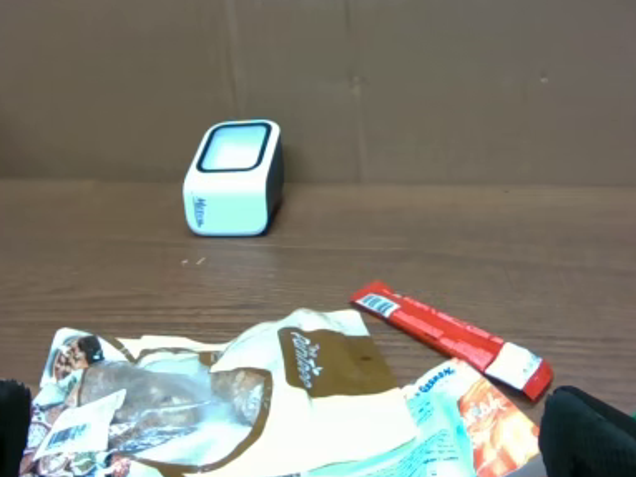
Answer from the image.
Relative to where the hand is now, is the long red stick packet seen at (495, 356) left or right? right
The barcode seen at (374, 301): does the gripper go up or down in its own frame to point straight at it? down
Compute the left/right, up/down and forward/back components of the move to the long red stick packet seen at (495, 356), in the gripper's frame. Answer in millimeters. 133 to the right, 154 down, 204 forward
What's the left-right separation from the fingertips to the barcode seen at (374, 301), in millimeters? 67 to the right
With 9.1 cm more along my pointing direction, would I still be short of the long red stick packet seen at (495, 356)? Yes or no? Yes.
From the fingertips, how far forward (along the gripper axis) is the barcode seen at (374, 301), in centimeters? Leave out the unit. 28
